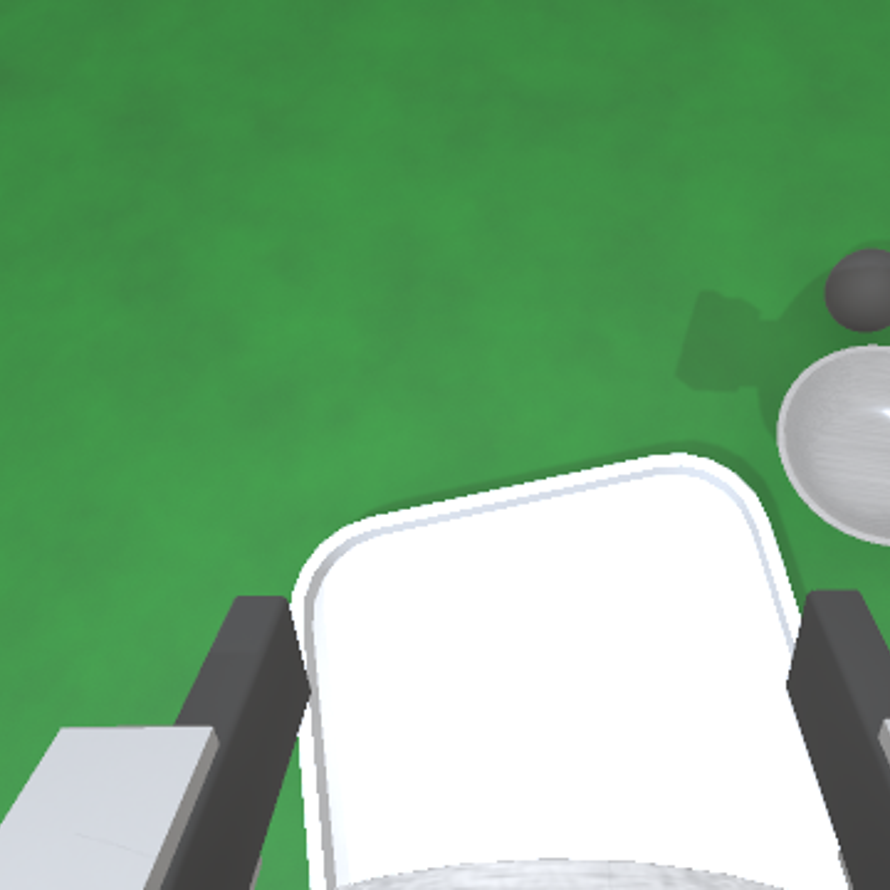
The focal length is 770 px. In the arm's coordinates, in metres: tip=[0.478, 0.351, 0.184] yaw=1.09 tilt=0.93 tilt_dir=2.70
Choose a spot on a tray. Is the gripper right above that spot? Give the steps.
Tray: pixel (559, 683)
Going straight down, the gripper lands at: (580, 701)
Error right in the image ≈ -0.009 m
Error up in the image ≈ 0.008 m
Image right, in the arm's axes = (cos(yaw), sin(yaw)) = (cos(1.09), sin(1.09)) = (0.462, 0.887)
Image up, in the arm's axes = (-sin(yaw), cos(yaw)) = (-0.887, 0.462)
Move = error right · image right + error up · image up = -0.009 · (0.462, 0.887) + 0.008 · (-0.887, 0.462) = (-0.011, -0.004) m
Target = tip + move = (0.478, 0.351) + (-0.011, -0.004) = (0.467, 0.347) m
Length of the move = √((-0.011)² + (-0.004)²) = 0.012 m
Lined up (within 0.02 m)? 0.012 < 0.02, so yes
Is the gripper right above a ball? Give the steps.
Ball: pixel (868, 290)
Going straight down, the gripper lands at: (580, 701)
Error right in the image ≈ 0.138 m
Error up in the image ≈ 0.176 m
Image right, in the arm's axes = (cos(yaw), sin(yaw)) = (cos(1.09), sin(1.09)) = (0.462, 0.887)
Image up, in the arm's axes = (-sin(yaw), cos(yaw)) = (-0.887, 0.462)
Move = error right · image right + error up · image up = 0.138 · (0.462, 0.887) + 0.176 · (-0.887, 0.462) = (-0.092, 0.204) m
Target = tip + move = (0.478, 0.351) + (-0.092, 0.204) = (0.386, 0.555) m
Length of the move = √((-0.092)² + 0.204²) = 0.224 m
Lined up (within 0.02 m)? 0.224 ≥ 0.02, so no
